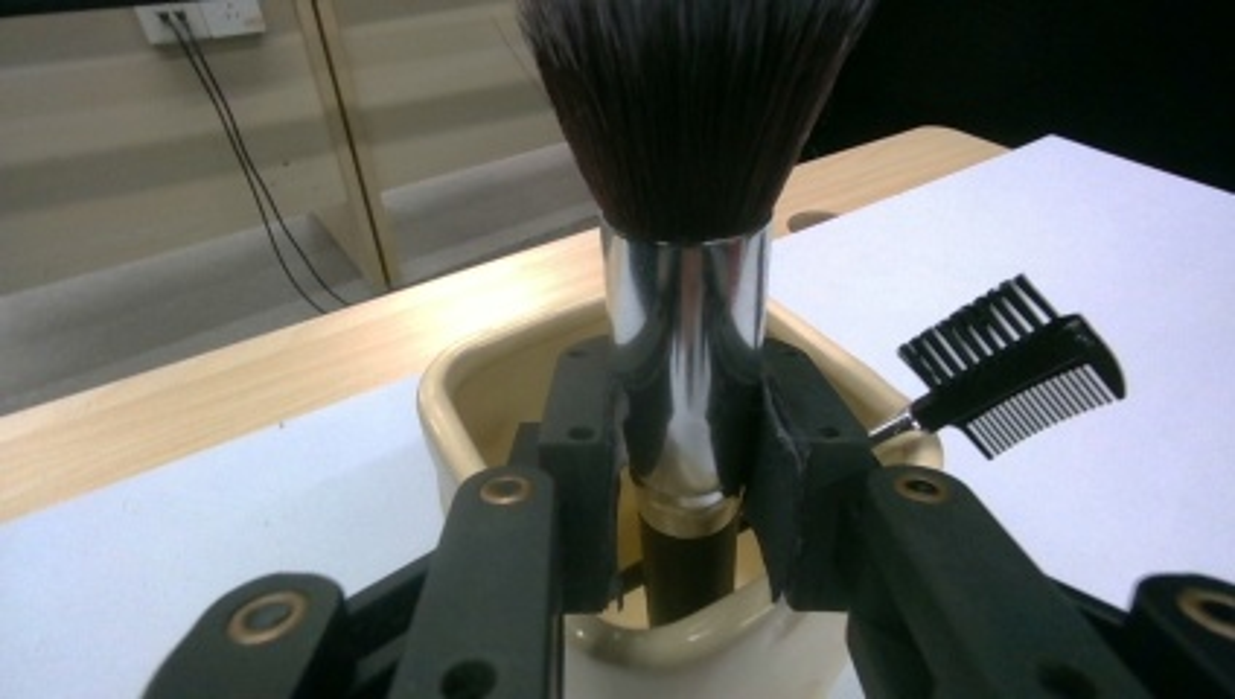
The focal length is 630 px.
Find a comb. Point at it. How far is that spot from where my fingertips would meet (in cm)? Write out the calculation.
Where the fingertips would meet: pixel (672, 391), depth ~ 11.4 cm
Comb: pixel (1015, 362), depth ~ 10.1 cm
Forward = object depth - fingertip depth = 10.1 - 11.4 = -1.3 cm
Right of the fingertips ~ 5.4 cm
Down from the fingertips ~ -0.5 cm
Straight-line distance = sqrt(forward**2 + right**2 + down**2) = sqrt((-1.3)**2 + 5.4**2 + (-0.5)**2) = 5.6 cm
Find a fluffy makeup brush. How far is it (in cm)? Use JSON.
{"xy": [688, 80], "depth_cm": 6.1}
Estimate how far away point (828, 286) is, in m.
0.345
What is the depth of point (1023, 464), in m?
0.250
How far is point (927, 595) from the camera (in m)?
0.056
